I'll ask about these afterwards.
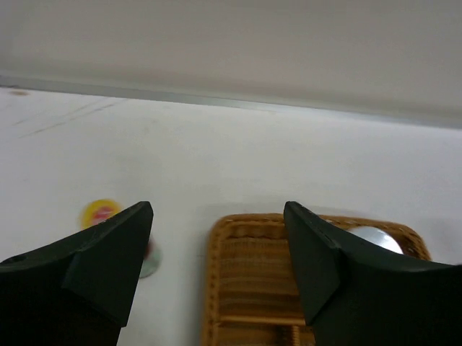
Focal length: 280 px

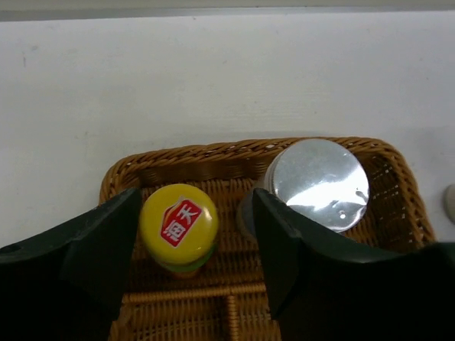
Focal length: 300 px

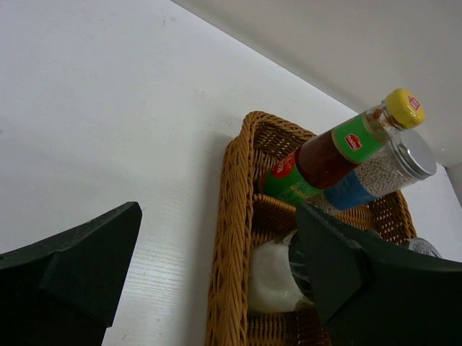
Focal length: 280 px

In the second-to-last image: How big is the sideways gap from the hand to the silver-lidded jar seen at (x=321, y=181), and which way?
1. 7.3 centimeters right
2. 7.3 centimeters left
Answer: 1
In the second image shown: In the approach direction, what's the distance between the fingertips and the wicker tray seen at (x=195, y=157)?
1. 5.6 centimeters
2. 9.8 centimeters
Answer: 2
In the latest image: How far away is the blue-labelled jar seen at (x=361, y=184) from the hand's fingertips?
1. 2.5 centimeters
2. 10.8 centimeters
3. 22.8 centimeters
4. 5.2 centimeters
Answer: 3
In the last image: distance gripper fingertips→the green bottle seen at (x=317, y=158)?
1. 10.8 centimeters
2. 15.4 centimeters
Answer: 2
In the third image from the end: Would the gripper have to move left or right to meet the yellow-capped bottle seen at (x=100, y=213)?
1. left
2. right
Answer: 1
